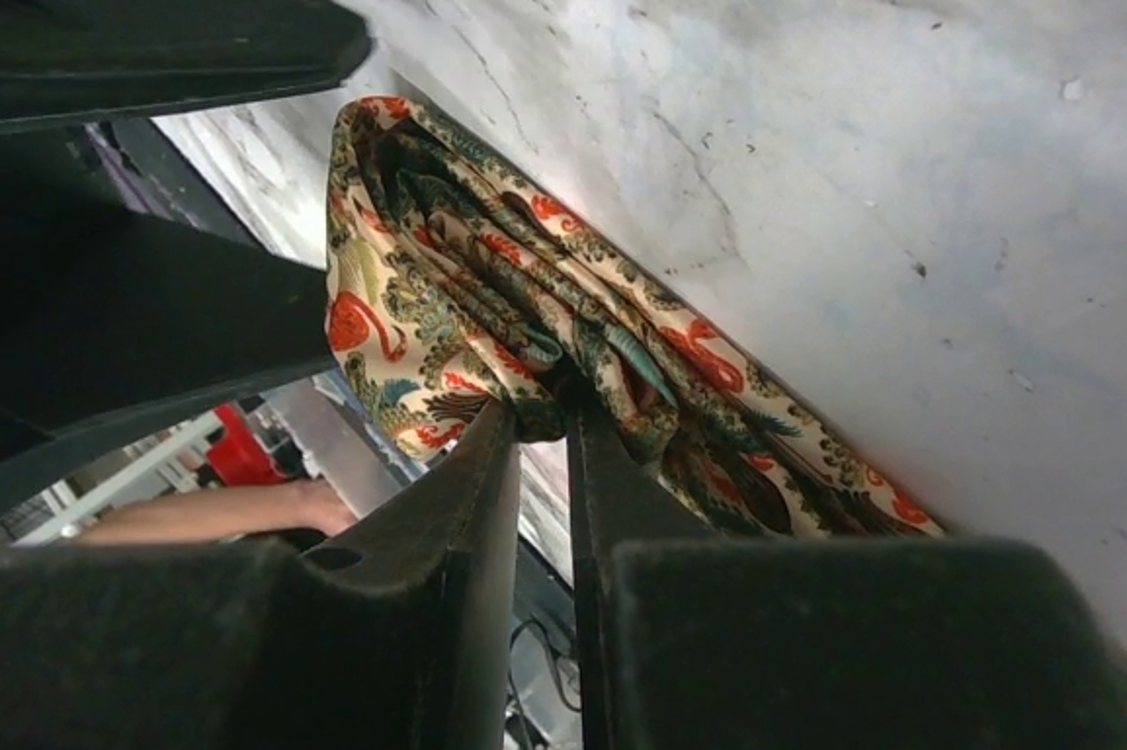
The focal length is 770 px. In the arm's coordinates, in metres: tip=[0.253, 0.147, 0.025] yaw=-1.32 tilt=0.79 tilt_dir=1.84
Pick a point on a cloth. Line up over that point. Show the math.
Cloth: pixel (477, 293)
Where the gripper would land: (599, 367)
Gap right in the picture ≈ -0.016 m
Gap up in the picture ≈ 0.024 m
Picture right, in the arm's axes = (cos(yaw), sin(yaw)) = (cos(-1.32), sin(-1.32)) = (0.248, -0.969)
Picture up, in the arm's axes = (-sin(yaw), cos(yaw)) = (0.969, 0.248)
Move = gap right × picture right + gap up × picture up = -0.016 × (0.248, -0.969) + 0.024 × (0.969, 0.248) = (0.019, 0.021) m
New position = tip + move = (0.253, 0.147) + (0.019, 0.021) = (0.272, 0.168) m
Distance to move = √(0.019² + 0.021²) = 0.028 m
Lined up before moving (within 0.02 m)? 0.028 ≥ 0.02, so no
